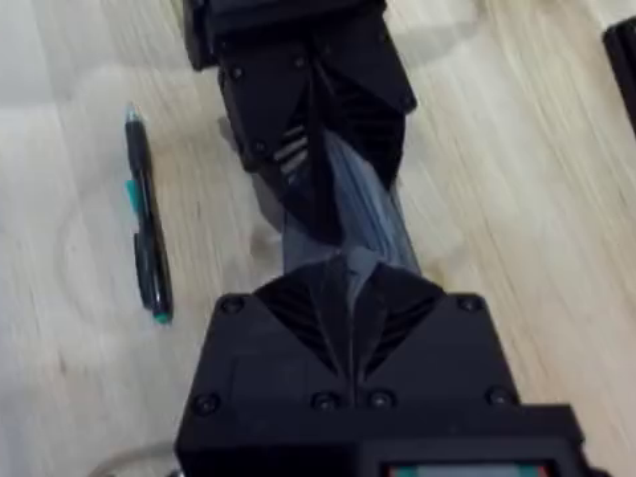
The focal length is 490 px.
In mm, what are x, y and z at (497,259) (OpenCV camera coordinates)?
(120, 14, 318)

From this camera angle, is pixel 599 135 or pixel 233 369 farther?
pixel 599 135

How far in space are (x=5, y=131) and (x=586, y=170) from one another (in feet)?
1.300

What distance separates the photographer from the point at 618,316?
0.311 meters

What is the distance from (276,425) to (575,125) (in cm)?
34.0

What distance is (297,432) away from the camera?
10.2 centimetres

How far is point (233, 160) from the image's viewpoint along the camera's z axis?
1.073 ft

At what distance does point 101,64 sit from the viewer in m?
0.342

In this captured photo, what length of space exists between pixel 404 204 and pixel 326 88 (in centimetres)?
11.5

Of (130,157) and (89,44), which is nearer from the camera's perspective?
(130,157)

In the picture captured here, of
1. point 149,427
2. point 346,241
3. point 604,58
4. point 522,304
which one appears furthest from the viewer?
point 604,58

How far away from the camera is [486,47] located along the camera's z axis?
0.364 metres

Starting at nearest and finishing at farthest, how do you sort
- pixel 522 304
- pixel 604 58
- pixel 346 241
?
pixel 346 241 → pixel 522 304 → pixel 604 58

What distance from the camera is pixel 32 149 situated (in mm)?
322

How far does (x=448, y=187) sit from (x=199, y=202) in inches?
6.59

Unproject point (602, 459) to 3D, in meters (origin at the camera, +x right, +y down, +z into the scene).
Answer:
(0.172, 0.134, 0.285)

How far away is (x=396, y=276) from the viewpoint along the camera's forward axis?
162mm

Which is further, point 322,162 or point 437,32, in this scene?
point 437,32

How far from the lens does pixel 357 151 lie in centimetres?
23.7

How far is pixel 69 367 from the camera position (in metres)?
0.287

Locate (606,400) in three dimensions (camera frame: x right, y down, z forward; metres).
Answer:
(0.181, 0.102, 0.295)

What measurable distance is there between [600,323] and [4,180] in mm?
393

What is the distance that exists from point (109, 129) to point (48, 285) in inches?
4.22
